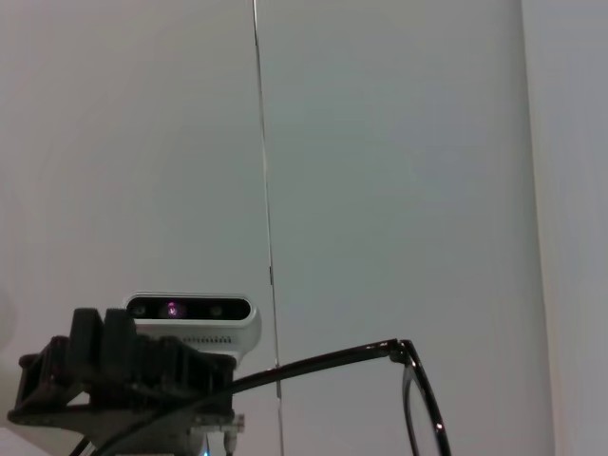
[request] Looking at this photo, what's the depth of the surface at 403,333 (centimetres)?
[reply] 73.5 cm
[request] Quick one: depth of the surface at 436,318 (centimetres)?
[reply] 73.4 cm
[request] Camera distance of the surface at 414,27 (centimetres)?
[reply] 73.4 cm
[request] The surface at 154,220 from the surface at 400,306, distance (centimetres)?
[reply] 34.4 cm
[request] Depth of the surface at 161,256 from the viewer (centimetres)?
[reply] 77.2 cm
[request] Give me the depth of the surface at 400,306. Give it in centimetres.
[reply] 73.7 cm
